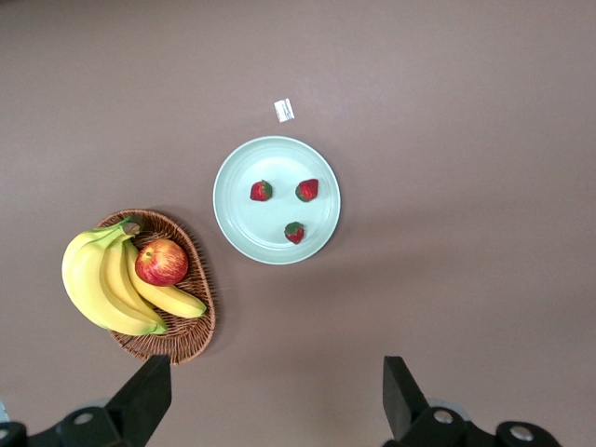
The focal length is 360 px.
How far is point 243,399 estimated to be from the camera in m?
0.66

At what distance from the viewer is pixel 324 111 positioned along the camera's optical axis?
21.28 inches

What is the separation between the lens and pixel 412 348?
60.0 cm

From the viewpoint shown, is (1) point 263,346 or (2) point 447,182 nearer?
(2) point 447,182

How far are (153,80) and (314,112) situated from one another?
0.848 ft

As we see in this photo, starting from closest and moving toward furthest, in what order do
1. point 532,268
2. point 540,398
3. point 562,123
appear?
point 562,123, point 532,268, point 540,398

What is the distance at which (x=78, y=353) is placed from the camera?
0.69 m

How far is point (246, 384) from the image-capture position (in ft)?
2.15

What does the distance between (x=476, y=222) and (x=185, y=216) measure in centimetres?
46.3

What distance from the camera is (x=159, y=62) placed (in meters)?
0.56

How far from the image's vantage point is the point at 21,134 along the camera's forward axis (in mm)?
608

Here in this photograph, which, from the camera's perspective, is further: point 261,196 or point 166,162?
point 166,162

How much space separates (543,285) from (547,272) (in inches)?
0.84

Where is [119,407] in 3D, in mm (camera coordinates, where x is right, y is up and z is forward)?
(-58, -57, 114)

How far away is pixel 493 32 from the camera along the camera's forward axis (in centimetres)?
49.1

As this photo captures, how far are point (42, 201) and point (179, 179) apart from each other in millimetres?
261

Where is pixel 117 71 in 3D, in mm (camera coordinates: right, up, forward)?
(-289, 247, 565)

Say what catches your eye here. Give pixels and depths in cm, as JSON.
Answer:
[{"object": "brown wicker basket", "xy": [182, 339], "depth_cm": 63.6}, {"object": "small white tag", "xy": [284, 111], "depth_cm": 54.8}, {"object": "red apple", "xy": [160, 261], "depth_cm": 54.5}]
